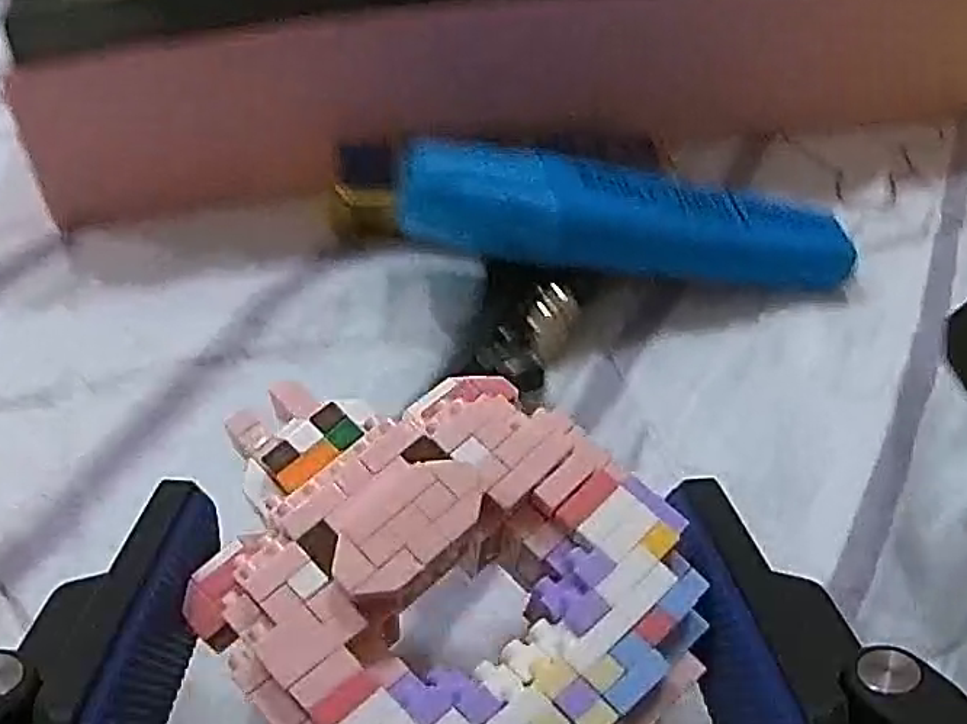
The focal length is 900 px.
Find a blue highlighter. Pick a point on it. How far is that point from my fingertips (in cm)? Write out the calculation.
Where the fingertips would meet: pixel (427, 497), depth ≈ 13.1 cm
Blue highlighter: pixel (504, 205), depth ≈ 17.4 cm
Forward = object depth - fingertip depth = 17.4 - 13.1 = 4.3 cm
Right of the fingertips ≈ 1.5 cm
Down from the fingertips ≈ -4.6 cm
Straight-line distance = sqrt(forward^2 + right^2 + down^2) = sqrt(4.3^2 + 1.5^2 + (-4.6)^2) = 6.5 cm
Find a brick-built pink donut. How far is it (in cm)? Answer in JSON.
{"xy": [375, 505], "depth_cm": 9.5}
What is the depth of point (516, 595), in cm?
13.9
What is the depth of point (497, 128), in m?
0.210
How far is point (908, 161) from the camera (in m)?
0.222
